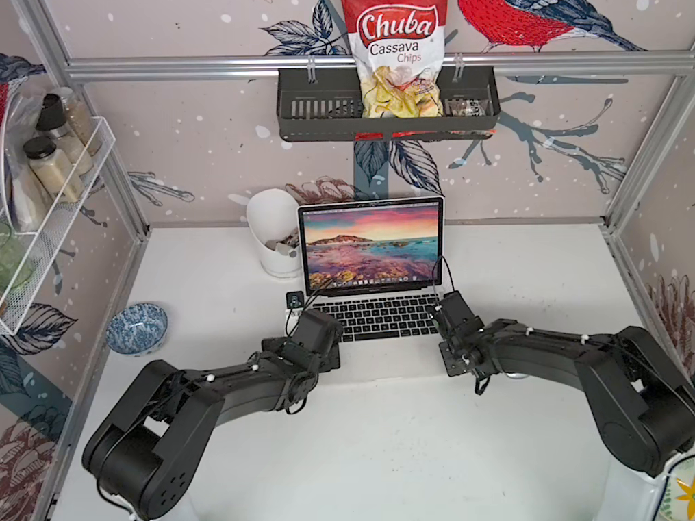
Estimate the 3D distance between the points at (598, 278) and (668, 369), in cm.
64.1
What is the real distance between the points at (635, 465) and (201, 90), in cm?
97.5
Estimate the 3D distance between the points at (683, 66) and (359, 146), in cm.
65.1
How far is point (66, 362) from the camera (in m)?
0.980
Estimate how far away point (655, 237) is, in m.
1.129
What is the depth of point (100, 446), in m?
0.482
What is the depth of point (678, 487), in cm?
82.9
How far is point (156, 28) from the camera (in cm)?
91.4
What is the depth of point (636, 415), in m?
0.502
